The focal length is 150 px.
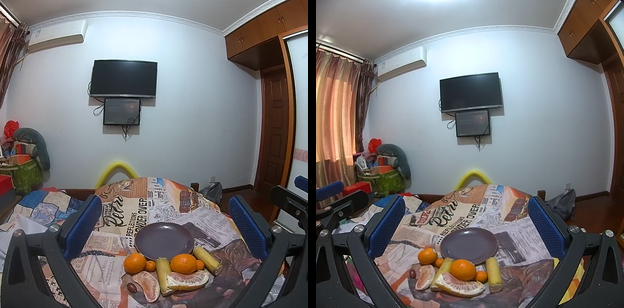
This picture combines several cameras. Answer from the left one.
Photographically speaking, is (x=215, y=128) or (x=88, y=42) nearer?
(x=88, y=42)

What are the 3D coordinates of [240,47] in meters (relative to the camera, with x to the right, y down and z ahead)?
(1.111, -1.404, 1.397)

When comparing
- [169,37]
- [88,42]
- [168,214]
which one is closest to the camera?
[168,214]

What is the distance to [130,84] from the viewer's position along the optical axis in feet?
4.98

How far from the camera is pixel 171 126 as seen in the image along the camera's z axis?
69.74 inches

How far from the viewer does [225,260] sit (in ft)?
1.12

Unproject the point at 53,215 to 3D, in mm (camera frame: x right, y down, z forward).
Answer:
(-652, 393, 772)

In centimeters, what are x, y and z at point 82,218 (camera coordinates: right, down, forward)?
(-4.7, 4.2, 8.6)

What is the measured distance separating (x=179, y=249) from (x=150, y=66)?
1.71 meters

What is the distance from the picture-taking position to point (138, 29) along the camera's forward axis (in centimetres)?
145.2

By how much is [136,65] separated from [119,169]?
46.69 inches

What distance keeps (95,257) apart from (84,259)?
0.04 meters

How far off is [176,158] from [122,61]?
51.75 inches

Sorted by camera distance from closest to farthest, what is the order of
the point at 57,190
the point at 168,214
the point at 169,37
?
the point at 168,214
the point at 57,190
the point at 169,37

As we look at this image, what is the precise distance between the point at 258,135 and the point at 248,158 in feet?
1.34

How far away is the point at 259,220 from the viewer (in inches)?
2.92

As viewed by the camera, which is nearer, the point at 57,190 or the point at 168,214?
the point at 168,214

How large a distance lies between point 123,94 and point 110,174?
897mm

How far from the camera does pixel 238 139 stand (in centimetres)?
201.8

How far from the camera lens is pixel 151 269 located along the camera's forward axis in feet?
1.05

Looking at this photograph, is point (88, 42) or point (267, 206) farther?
point (267, 206)

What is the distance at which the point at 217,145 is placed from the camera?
1952 mm

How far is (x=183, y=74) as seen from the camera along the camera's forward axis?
168.1cm
